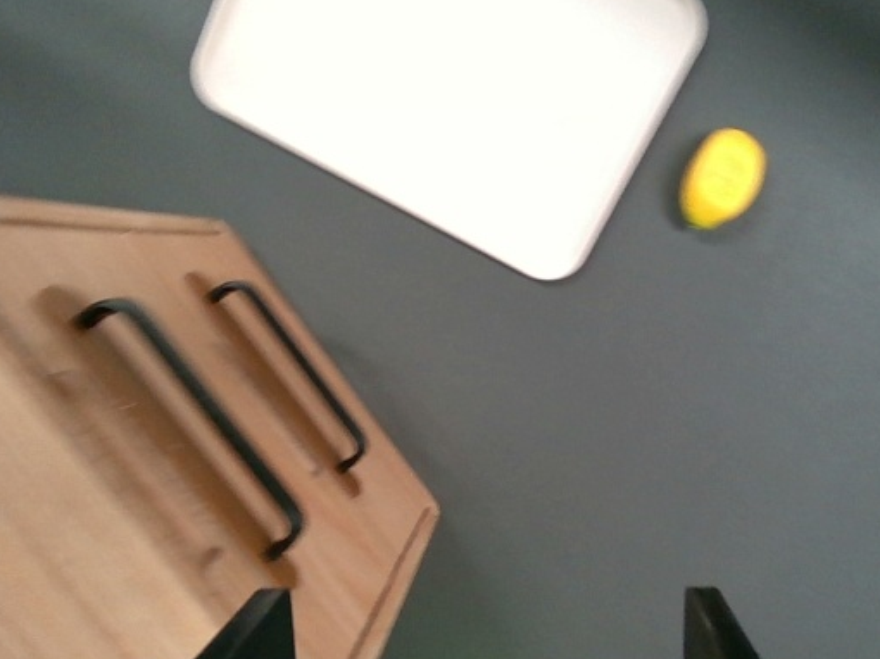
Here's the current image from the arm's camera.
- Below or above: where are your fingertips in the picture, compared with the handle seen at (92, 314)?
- Below
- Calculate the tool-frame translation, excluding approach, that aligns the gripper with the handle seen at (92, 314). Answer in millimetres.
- Left 218 mm / up 58 mm
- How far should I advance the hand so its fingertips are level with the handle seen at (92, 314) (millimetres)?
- Approximately 200 mm
